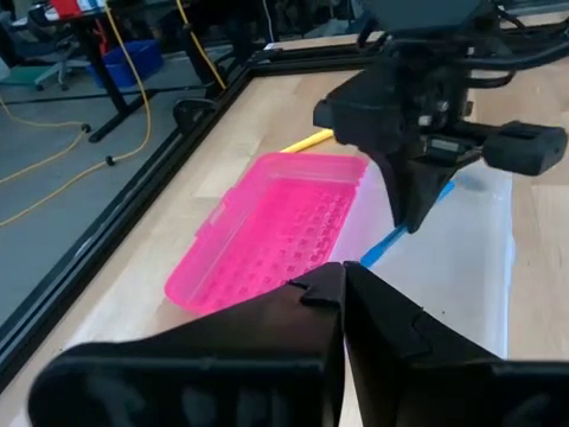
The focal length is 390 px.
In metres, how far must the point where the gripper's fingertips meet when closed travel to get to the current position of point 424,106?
0.166

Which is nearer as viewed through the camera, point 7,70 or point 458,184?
point 458,184

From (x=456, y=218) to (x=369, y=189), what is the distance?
0.088 m

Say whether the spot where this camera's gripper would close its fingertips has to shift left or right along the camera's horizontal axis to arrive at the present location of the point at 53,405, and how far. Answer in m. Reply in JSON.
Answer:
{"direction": "left", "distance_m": 0.036}

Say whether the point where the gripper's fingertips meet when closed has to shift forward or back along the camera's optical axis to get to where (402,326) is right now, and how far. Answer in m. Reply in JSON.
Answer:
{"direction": "back", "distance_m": 0.040}

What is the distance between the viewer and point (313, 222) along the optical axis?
40.2 centimetres

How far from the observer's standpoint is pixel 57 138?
304.3cm

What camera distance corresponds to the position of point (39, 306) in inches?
14.89

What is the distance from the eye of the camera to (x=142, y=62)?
344.8 centimetres

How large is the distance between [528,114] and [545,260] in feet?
0.770

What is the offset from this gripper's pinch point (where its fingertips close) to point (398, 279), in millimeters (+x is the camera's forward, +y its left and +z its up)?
(216, -84, -36)

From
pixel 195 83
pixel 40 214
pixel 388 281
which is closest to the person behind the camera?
pixel 388 281

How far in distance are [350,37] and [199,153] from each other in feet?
1.320

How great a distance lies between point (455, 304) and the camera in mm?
296

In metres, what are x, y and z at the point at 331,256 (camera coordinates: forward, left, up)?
(0.335, -0.041, -0.038)

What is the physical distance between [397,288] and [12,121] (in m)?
4.296

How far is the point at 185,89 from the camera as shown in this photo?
3165mm

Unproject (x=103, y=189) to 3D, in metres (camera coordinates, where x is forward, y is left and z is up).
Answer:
(2.298, 1.068, 0.144)

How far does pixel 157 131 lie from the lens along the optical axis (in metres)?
2.718

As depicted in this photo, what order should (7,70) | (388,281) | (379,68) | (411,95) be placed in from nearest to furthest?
(411,95) < (379,68) < (388,281) < (7,70)

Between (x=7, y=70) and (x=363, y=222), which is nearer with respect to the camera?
(x=363, y=222)

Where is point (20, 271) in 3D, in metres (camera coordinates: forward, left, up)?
(1.902, 1.290, -0.282)

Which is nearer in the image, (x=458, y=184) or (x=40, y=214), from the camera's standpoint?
(x=458, y=184)

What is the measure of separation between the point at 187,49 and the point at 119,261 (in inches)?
86.80

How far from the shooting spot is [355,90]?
23.7 centimetres

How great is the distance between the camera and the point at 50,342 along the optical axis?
0.364 metres

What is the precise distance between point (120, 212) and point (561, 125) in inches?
20.78
